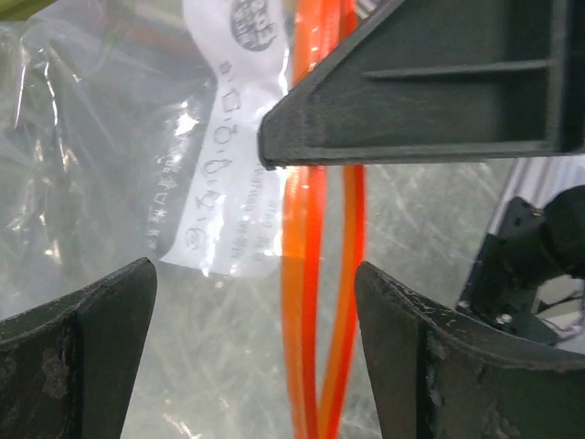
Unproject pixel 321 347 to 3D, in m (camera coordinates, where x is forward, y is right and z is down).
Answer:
(0.384, 0.028, 0.124)

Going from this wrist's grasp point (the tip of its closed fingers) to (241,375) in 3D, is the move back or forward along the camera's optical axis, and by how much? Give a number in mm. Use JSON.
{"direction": "forward", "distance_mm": 201}

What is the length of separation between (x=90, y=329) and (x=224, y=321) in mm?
283

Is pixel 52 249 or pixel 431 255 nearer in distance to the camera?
pixel 52 249

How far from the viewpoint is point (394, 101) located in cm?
11.3

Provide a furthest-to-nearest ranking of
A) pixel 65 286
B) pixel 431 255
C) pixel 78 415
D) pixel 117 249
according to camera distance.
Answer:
1. pixel 431 255
2. pixel 117 249
3. pixel 65 286
4. pixel 78 415

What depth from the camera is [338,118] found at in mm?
111

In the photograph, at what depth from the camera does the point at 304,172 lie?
0.418 ft

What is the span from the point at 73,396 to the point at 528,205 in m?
0.596

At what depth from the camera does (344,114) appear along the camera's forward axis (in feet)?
0.364

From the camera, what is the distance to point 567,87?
0.107 meters

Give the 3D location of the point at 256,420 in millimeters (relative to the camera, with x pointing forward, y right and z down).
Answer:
(338, -31, 174)

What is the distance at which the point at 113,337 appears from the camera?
0.106 m

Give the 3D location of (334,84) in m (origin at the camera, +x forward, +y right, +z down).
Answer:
(0.110, 0.011, -0.037)

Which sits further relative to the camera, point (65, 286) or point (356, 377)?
point (356, 377)

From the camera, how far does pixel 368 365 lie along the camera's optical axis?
12.8 cm

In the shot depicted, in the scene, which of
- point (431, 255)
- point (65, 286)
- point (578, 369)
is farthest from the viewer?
point (431, 255)

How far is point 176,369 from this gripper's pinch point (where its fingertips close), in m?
0.234

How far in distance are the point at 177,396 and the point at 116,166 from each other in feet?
0.730

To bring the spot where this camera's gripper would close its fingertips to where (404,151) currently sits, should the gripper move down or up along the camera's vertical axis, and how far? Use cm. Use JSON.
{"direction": "up", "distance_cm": 3.7}

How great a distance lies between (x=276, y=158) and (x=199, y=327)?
0.284 metres

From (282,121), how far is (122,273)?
0.222 feet

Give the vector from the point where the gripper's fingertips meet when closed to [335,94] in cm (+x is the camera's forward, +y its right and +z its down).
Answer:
(-3.8, 2.7, -5.3)

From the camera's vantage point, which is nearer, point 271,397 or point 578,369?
point 578,369

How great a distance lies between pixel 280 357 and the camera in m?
0.368

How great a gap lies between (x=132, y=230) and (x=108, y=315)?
0.963 feet

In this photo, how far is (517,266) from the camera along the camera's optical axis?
0.473 m
